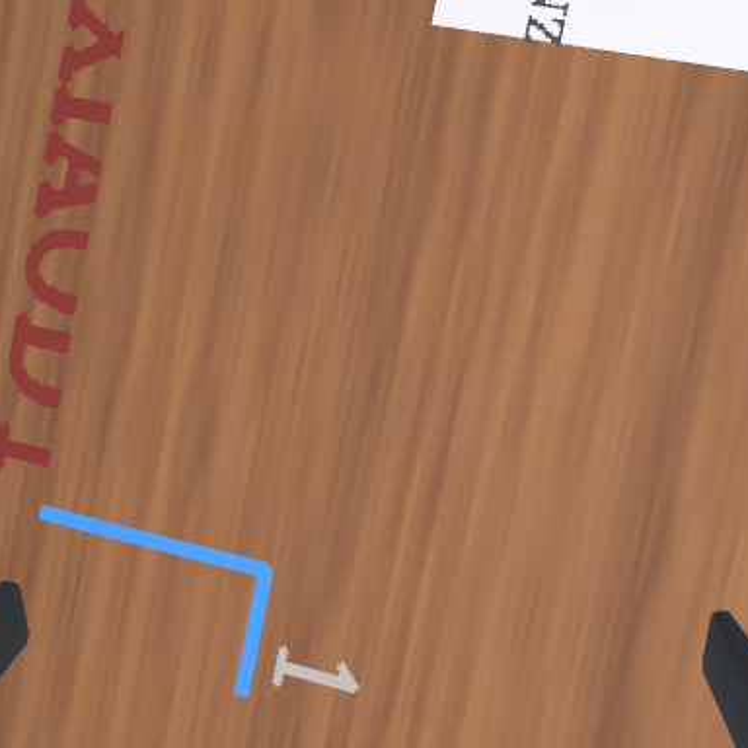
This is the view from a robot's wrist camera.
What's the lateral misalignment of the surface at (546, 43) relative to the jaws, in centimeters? Around 2.7 cm to the right.
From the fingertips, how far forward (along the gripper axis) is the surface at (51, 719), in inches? Still 0.6 in.
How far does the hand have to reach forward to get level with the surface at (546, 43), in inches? About 1.7 in.
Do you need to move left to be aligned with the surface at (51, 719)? Yes.
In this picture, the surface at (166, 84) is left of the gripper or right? I'm going with left.
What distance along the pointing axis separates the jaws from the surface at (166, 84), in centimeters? Around 5.0 cm to go.
